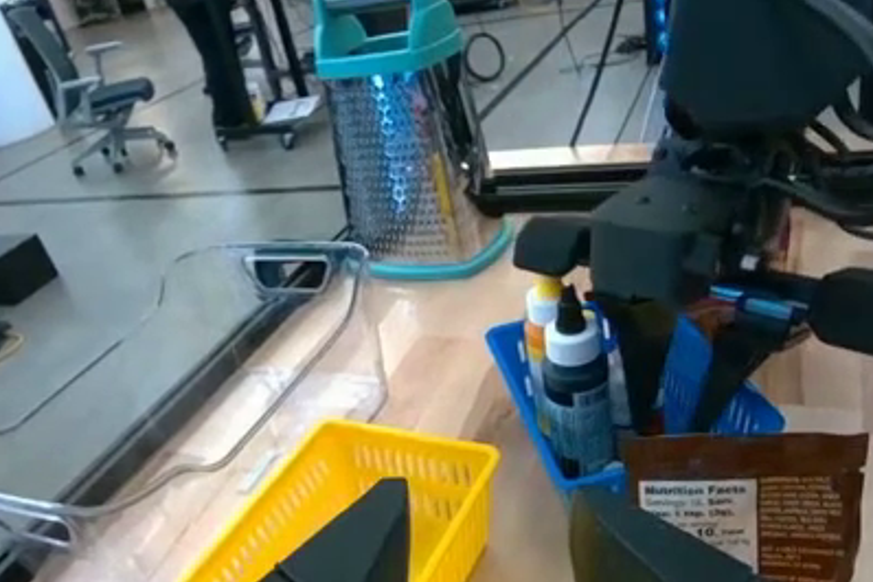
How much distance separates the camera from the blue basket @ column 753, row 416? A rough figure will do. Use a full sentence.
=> The estimated depth of the blue basket @ column 753, row 416 from the camera is 35 centimeters.
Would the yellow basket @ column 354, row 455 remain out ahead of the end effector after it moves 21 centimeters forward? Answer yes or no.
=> Yes.
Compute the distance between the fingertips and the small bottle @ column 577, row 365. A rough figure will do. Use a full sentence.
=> The Euclidean distance from the gripper fingertips to the small bottle @ column 577, row 365 is 26 centimeters.
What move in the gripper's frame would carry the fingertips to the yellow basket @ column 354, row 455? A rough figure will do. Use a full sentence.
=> Measured from the fingertips in gripper coordinates, the yellow basket @ column 354, row 455 lies 5 centimeters left, 12 centimeters down and 27 centimeters forward.
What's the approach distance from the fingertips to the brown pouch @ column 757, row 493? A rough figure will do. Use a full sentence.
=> The brown pouch @ column 757, row 493 lies ahead of the gripper tips, along the gripper axis, by 12 centimeters.
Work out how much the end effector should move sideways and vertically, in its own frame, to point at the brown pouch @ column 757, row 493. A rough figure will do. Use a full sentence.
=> The sideways and vertical offset from the gripper's axis to the brown pouch @ column 757, row 493 is 11 centimeters right and 6 centimeters down.
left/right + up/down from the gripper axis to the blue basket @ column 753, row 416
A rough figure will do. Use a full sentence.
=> Aligning the claw with the blue basket @ column 753, row 416 in gripper coordinates takes 15 centimeters right and 8 centimeters down.
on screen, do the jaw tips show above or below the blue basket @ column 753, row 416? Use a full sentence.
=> The jaw tips appear below the blue basket @ column 753, row 416 in the picture.
